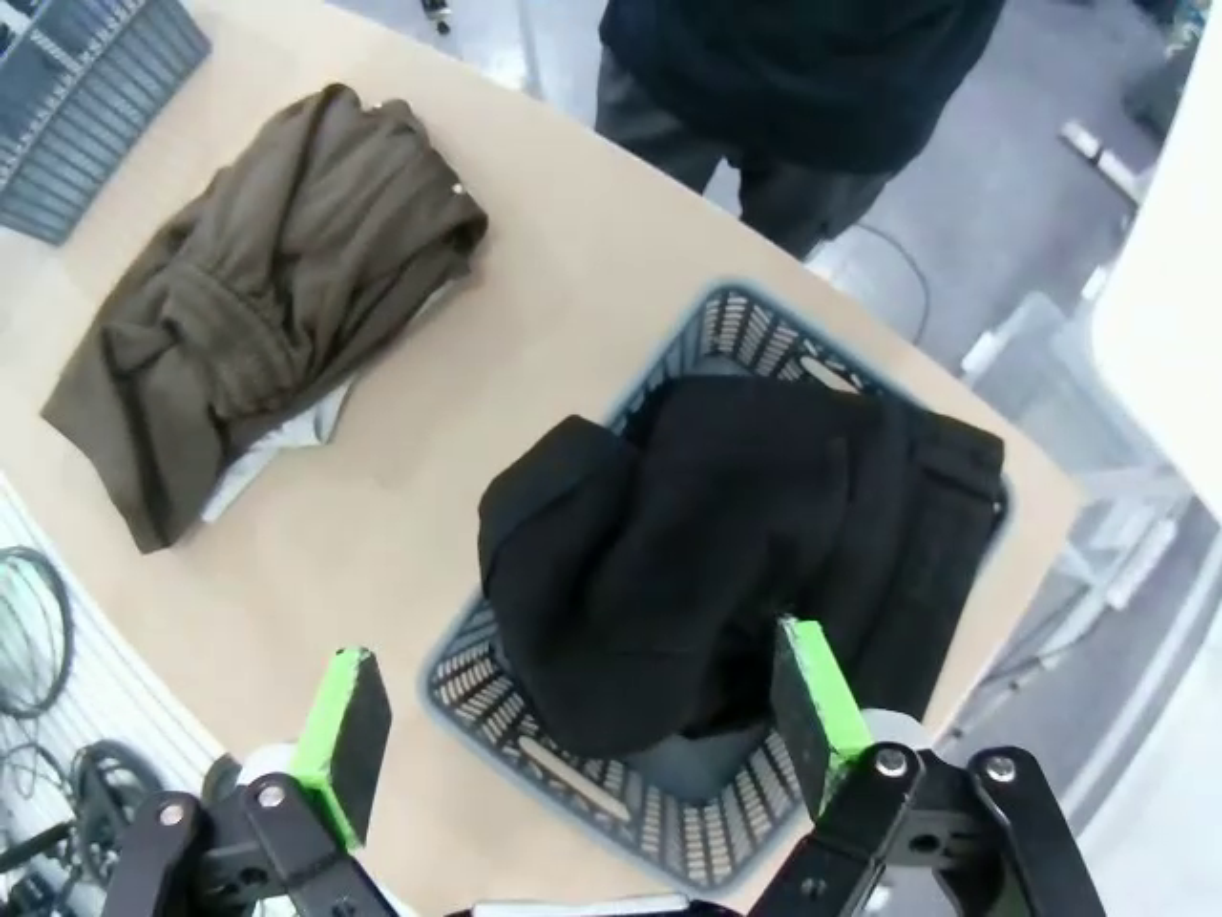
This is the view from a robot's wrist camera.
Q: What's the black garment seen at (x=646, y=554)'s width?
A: About 17.6 cm, judging by the image.
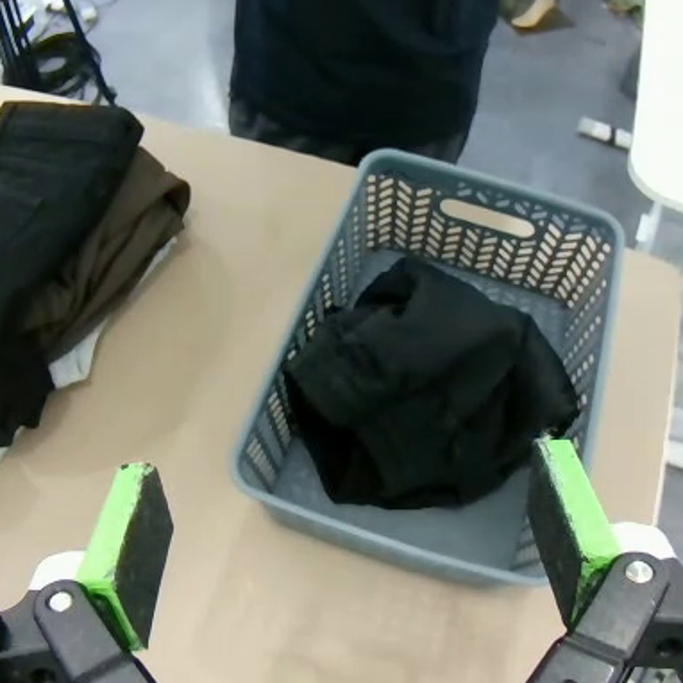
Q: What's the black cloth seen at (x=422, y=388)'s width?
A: About 19.6 cm, judging by the image.
